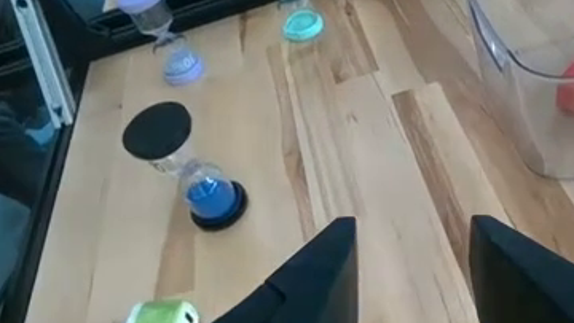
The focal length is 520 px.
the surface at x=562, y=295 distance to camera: 2.6 in
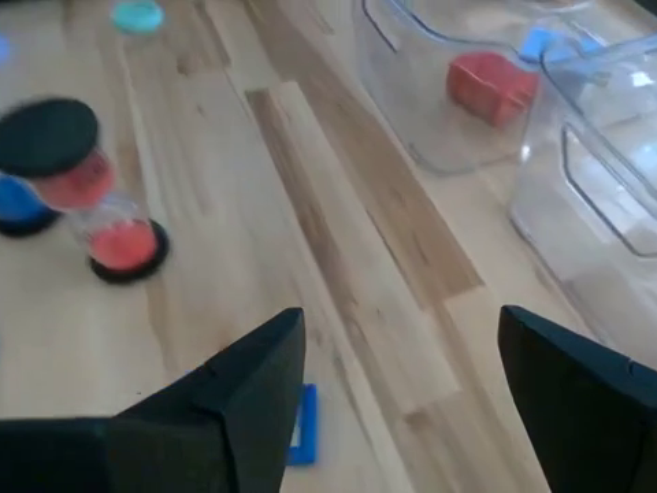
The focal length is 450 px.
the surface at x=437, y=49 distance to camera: 15.4 in
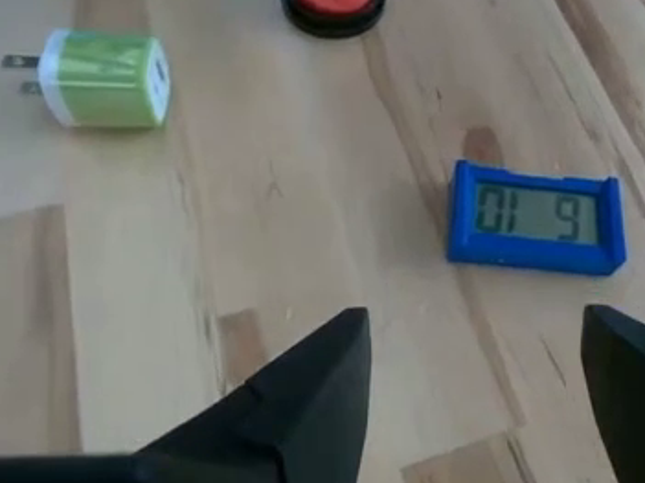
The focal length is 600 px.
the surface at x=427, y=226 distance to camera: 8.6 in
